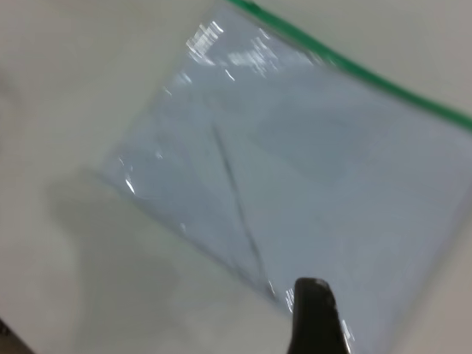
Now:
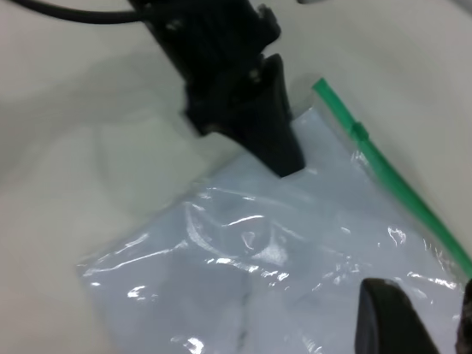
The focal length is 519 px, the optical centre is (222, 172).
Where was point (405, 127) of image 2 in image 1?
out of view
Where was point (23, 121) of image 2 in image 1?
[12, 91]
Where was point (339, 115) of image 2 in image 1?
[241, 6]
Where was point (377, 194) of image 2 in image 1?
[284, 50]
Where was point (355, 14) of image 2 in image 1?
out of view
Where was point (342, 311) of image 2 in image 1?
[283, 130]
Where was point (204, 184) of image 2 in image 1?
[162, 86]
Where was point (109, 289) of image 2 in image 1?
[121, 175]
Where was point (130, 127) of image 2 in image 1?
[94, 67]
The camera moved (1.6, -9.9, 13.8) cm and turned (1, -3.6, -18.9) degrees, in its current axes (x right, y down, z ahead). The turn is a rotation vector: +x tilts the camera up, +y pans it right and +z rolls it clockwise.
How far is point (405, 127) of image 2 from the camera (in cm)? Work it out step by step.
In image 1: out of view, so can't triangulate
Estimated depth ≈ 40.8 cm
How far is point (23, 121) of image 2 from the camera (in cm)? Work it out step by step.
In image 1: (12, 91)
Lens distortion: small
Without the rotation = (12, 91) rotated by (-1, 3.6, 18.9) degrees = (84, 45)
Disparity in y = 45 − 121 = -76 px
Pixels from centre = 45 − 172 = -127 px
Depth = (focal length × move down − pixels from centre × move ahead) ÷ disparity = (519 × (-9.9) − (-127) × 13.8) ÷ (-76) = (-5138.1 − (-1752.6)) ÷ (-76) = -3385.5 ÷ (-76) = 44.5 cm
